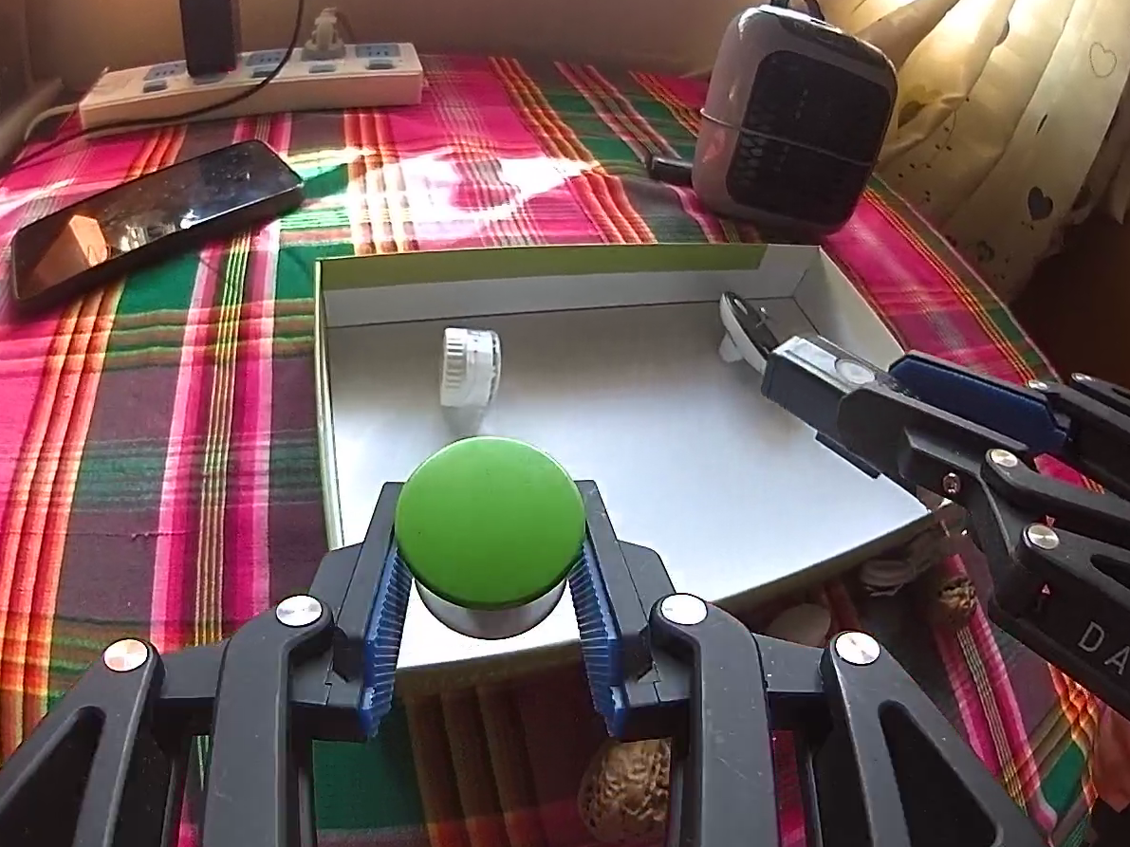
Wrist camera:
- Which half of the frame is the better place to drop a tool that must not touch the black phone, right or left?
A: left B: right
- B: right
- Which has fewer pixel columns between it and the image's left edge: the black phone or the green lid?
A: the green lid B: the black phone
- B: the black phone
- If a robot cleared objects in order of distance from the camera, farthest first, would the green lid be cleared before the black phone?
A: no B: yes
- A: no
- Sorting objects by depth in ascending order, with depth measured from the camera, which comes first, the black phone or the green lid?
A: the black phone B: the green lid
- B: the green lid
